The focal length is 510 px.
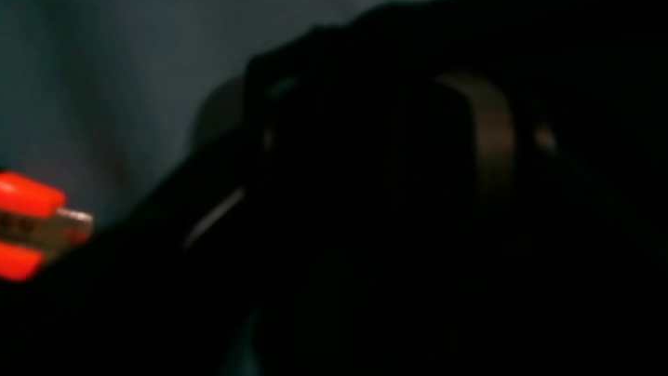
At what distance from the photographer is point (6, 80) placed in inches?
6.85

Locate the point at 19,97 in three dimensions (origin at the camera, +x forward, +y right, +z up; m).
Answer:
(0.174, -0.100, 0.030)

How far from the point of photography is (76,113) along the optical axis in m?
0.172

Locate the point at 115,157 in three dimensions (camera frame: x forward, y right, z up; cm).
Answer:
(17.2, -6.9, 1.0)

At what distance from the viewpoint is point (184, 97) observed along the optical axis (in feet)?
0.549

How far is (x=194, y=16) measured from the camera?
164mm

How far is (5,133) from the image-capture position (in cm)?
17.6

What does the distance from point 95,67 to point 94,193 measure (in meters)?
0.041

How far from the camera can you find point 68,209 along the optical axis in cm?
17.4

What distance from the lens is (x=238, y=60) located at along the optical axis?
164mm

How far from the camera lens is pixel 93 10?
0.551ft

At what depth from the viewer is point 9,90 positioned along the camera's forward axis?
0.174 metres

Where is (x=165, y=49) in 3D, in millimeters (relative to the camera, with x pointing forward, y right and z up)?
(167, -53, 44)

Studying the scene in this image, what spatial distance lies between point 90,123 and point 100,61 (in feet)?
0.066

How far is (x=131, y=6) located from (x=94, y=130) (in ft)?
0.137

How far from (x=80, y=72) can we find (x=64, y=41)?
0.011 m
